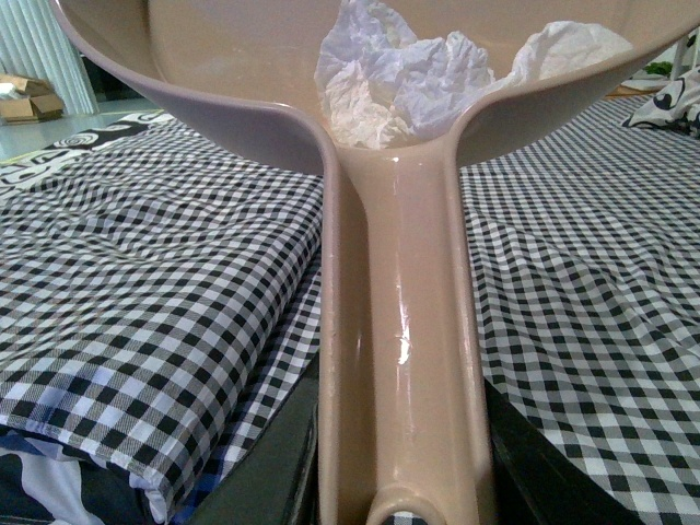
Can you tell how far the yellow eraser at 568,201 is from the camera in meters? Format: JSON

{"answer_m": null}

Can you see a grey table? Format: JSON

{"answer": false}

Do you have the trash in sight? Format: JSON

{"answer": true}

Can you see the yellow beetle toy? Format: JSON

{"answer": false}

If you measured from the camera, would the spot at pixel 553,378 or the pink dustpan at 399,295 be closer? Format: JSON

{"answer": "pink dustpan at 399,295"}

